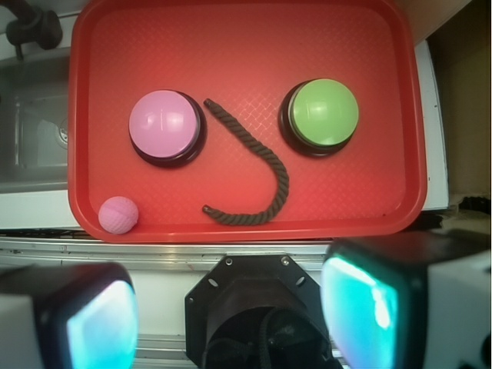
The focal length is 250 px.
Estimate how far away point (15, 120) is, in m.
0.30
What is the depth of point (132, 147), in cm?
29.5
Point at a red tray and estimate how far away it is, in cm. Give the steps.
Pixel: (247, 47)
Endpoints: (69, 121), (422, 121)
Size in the image = 422 - 69 = 353 px
Physical size ≈ 42.0 cm
Distance = focal length * physical size / size in the image = 250 * 42.0 / 353 = 29.7 cm
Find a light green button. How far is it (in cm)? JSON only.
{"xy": [323, 112], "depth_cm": 26.4}
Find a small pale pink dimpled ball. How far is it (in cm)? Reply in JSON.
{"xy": [118, 214], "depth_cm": 26.7}
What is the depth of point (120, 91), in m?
0.30
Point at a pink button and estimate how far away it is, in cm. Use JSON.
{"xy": [163, 124], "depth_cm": 26.2}
